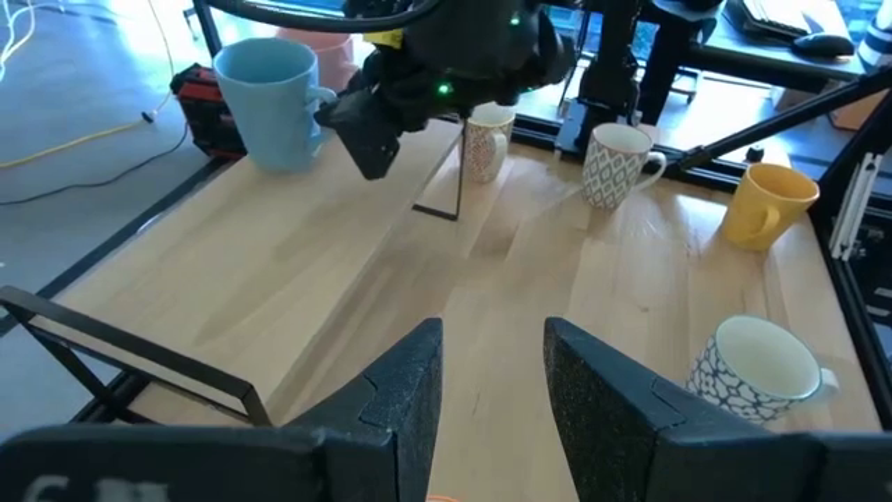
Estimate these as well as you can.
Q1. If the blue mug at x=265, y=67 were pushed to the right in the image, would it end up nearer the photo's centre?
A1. yes

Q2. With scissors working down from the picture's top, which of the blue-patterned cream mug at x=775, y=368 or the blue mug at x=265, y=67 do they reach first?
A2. the blue mug

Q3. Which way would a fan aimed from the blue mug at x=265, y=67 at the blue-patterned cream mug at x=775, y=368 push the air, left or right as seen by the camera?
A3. right

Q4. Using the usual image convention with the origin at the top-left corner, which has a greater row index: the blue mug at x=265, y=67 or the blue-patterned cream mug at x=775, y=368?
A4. the blue-patterned cream mug

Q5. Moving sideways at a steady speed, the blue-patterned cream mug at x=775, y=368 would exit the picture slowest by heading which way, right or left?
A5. left

